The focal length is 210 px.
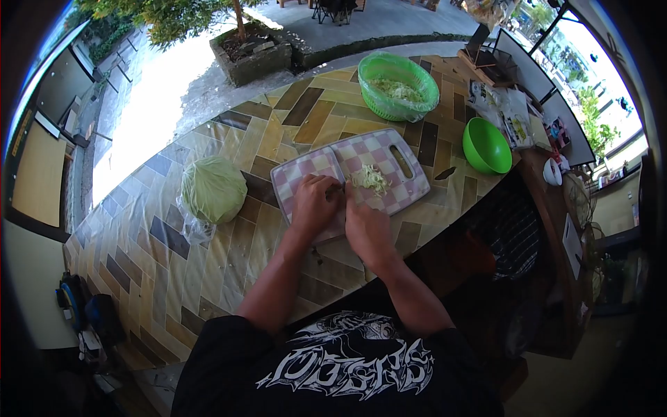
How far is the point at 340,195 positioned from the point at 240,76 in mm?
1975

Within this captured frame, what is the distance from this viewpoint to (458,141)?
0.582m

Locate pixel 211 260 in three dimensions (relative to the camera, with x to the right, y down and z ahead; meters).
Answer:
(-0.276, 0.132, 0.424)

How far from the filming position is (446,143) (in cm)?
57.4

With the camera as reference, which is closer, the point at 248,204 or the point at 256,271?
the point at 256,271

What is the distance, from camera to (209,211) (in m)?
0.375

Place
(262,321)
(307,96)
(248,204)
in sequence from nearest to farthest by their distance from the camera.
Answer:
(262,321), (248,204), (307,96)

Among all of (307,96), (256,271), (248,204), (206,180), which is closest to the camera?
(206,180)

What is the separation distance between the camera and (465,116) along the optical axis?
632mm

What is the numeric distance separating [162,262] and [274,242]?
32.4cm

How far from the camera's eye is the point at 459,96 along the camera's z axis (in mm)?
652

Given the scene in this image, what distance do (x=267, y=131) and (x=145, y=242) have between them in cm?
47.1

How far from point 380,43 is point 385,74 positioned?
7.784 ft

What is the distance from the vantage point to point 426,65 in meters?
0.695

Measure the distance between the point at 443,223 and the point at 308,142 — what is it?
1.328 feet

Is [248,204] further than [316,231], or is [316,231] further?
[248,204]

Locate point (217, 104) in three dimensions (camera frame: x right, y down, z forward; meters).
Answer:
(-1.165, -1.003, 1.791)

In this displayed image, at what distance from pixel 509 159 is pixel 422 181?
0.329 metres

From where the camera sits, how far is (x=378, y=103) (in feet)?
1.563

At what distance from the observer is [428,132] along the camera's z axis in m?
0.578

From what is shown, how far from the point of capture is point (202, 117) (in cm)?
173.9

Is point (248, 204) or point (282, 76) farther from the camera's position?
point (282, 76)

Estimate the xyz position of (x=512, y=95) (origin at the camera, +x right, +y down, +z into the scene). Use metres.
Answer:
(0.919, -0.545, 0.683)
